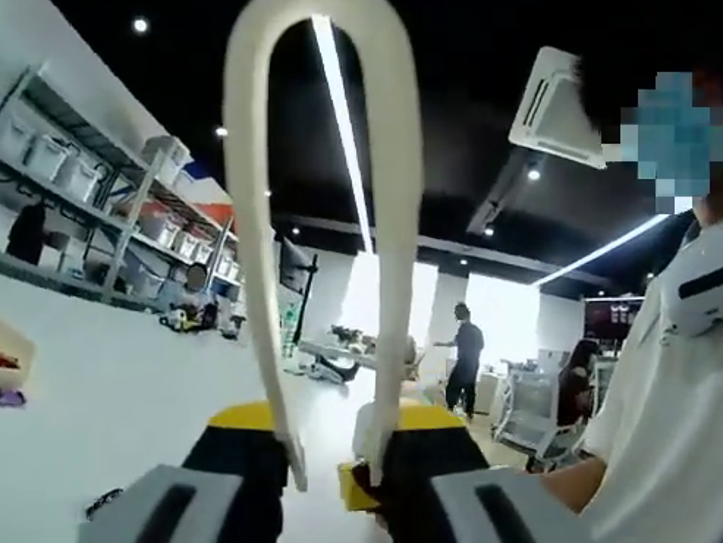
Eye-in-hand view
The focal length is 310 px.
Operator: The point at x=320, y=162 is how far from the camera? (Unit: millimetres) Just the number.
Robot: 3666
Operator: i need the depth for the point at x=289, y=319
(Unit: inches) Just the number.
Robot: 55.7
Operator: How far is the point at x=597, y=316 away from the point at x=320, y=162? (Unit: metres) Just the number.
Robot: 3.473
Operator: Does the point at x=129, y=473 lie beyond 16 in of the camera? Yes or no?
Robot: No.
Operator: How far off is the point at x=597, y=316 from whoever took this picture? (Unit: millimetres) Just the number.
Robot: 2084
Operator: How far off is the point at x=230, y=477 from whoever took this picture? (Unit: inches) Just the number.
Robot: 2.3
